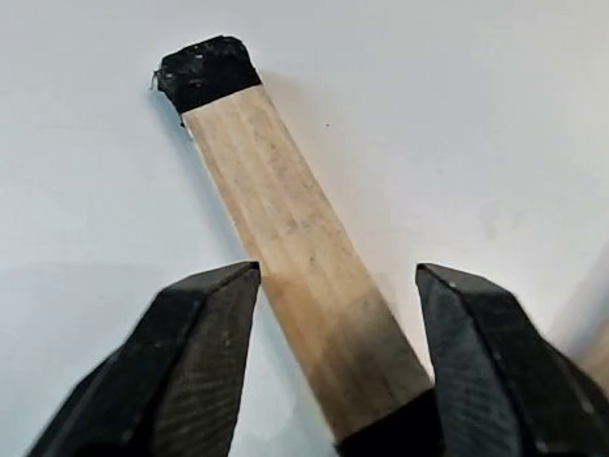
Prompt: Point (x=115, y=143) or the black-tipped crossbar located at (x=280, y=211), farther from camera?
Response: point (x=115, y=143)

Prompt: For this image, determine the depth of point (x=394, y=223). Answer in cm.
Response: about 12.7cm

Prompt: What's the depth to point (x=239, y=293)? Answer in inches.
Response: about 3.3in

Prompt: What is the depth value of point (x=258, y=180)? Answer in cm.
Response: about 11.9cm

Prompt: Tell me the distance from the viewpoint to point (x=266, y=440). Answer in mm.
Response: about 105mm

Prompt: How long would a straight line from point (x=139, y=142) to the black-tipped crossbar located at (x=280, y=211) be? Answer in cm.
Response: about 5.7cm

